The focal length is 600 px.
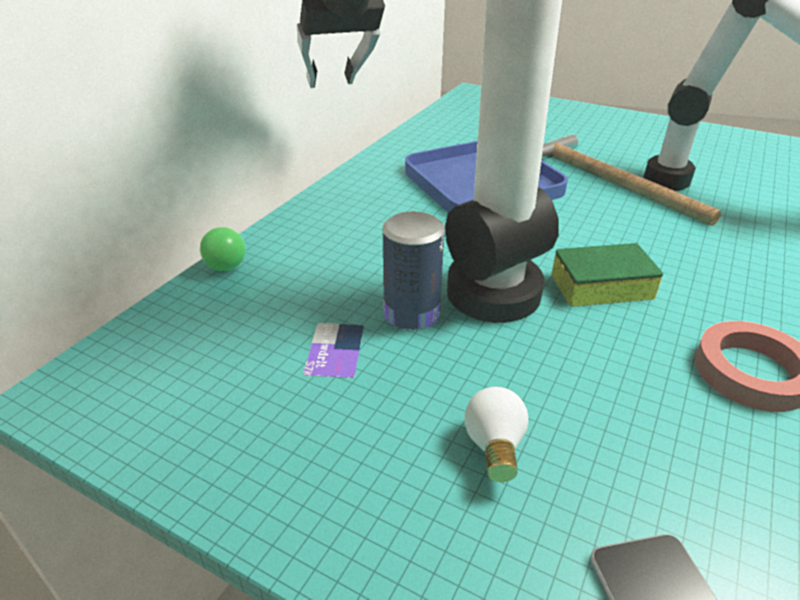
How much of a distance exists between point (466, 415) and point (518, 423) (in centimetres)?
4.6

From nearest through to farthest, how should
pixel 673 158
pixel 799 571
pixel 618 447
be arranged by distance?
1. pixel 799 571
2. pixel 618 447
3. pixel 673 158

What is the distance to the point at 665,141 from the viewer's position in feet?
3.089

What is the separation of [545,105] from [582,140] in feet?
1.959

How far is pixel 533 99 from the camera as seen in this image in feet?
1.841

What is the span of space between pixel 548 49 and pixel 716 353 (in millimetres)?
349

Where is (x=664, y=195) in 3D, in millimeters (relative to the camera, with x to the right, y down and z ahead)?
(401, -159, 905)

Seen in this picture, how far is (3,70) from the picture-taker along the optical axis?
0.571 meters

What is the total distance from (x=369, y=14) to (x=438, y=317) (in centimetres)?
41.0

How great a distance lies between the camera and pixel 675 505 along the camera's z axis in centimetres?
49.9

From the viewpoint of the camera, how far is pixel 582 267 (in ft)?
2.336

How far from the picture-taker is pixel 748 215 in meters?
0.897

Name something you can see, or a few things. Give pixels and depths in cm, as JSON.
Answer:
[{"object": "ball", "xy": [222, 249], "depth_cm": 73.7}, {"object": "can", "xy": [412, 269], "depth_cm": 62.4}]

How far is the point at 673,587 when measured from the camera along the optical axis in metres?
0.435

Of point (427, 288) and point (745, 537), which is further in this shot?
point (427, 288)

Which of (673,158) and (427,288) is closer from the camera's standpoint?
(427,288)

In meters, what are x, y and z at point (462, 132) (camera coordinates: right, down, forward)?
(0.121, -0.325, 1.158)

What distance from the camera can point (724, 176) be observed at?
100.4cm
